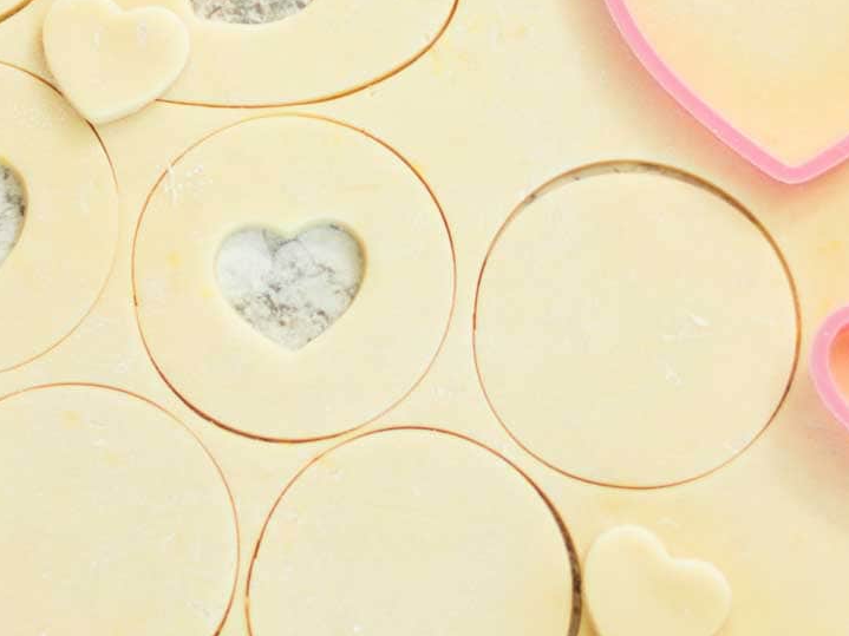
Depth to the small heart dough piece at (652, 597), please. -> Roughly 62.6 centimetres
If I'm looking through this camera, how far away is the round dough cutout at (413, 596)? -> Roughly 63.2 centimetres
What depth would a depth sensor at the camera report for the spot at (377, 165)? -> Roughly 63.9 centimetres
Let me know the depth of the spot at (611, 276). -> Roughly 63.6 centimetres
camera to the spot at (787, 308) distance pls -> Roughly 63.5 centimetres
